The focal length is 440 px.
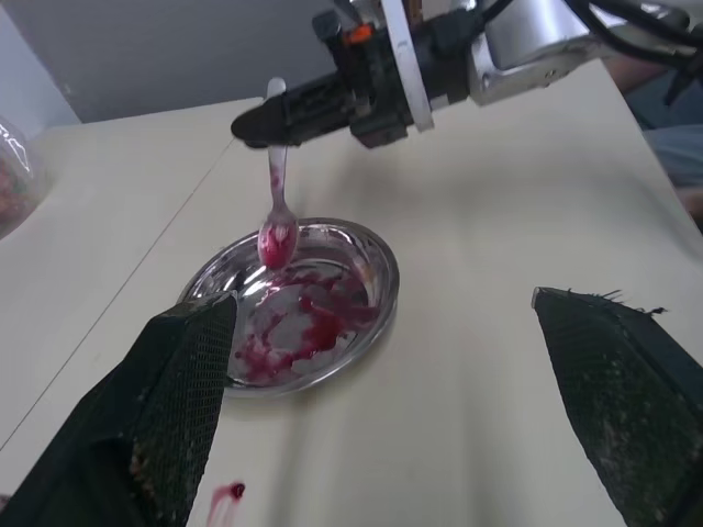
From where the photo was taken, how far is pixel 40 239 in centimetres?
44.5

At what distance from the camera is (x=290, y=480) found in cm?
20.5

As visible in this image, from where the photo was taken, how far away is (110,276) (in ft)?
1.21

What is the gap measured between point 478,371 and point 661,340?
16.2 centimetres

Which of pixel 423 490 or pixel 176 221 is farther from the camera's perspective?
pixel 176 221

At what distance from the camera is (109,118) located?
30.42 inches

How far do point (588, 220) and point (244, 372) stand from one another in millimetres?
237

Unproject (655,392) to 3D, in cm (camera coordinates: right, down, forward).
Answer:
(4.4, 1.8, 6.3)

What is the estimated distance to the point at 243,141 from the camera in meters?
0.28

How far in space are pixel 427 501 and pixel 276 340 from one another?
0.407 feet

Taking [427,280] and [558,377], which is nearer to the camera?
[558,377]

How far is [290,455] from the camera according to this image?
0.702 feet

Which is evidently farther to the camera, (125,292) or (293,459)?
(125,292)

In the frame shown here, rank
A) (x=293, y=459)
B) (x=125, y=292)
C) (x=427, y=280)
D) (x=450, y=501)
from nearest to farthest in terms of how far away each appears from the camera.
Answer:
(x=450, y=501), (x=293, y=459), (x=427, y=280), (x=125, y=292)

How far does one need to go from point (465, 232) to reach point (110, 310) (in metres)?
0.27

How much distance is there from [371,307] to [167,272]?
0.602 ft

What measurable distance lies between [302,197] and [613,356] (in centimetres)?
33.4

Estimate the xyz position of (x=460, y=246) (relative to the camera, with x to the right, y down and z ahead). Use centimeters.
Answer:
(7.4, -1.5, 29.1)

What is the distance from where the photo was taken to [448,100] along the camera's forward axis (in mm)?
251

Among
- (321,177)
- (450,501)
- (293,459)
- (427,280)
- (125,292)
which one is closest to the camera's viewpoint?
(450,501)

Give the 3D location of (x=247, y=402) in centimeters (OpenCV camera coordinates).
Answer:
(-5.6, 7.3, 24.1)

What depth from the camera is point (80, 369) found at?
293mm

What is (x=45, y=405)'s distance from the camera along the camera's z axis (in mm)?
276
